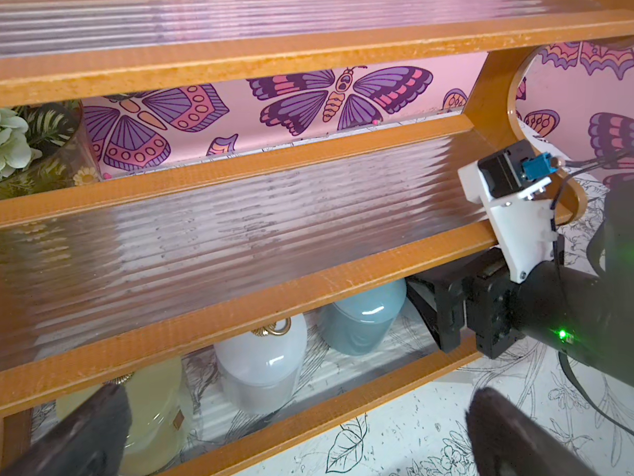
How far is the pale yellow-green canister near column 155, row 420 from where the picture was taken? 23.3 cm
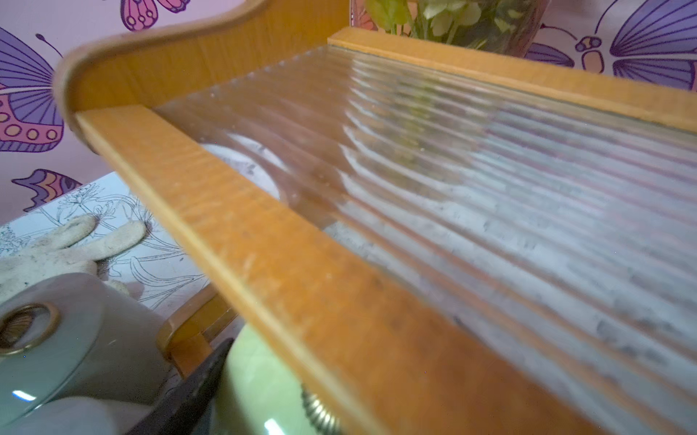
How far is the surface at column 178, row 139 from where the picture was taken? 8.1 cm
